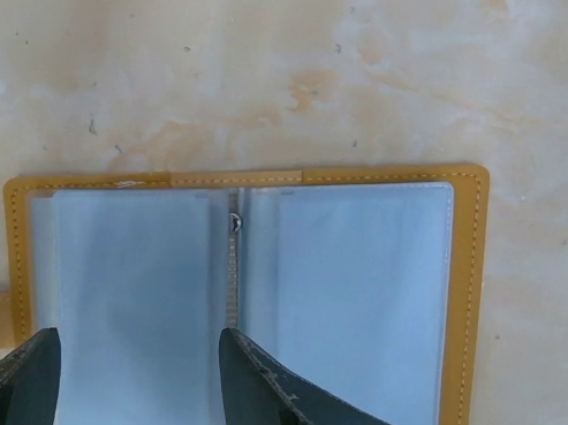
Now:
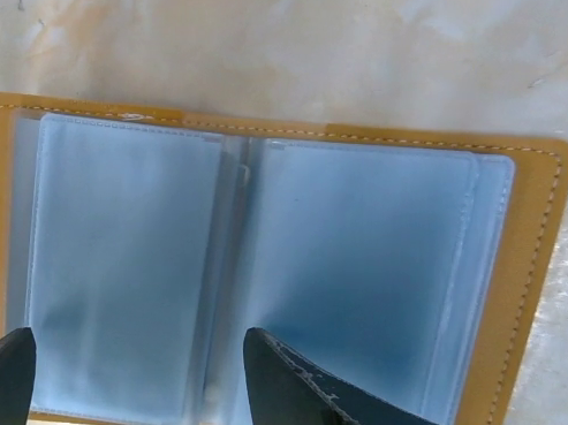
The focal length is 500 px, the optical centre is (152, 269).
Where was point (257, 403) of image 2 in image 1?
on the gripper
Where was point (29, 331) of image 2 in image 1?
on the gripper
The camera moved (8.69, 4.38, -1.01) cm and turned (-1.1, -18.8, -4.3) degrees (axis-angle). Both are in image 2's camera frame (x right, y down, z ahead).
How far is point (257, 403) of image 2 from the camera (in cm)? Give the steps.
In image 1: it moves with the camera, so can't triangulate
Estimated depth ≈ 13.2 cm
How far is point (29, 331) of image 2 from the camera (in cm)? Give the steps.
In image 1: it moves with the camera, so can't triangulate
Estimated depth ≈ 14.0 cm
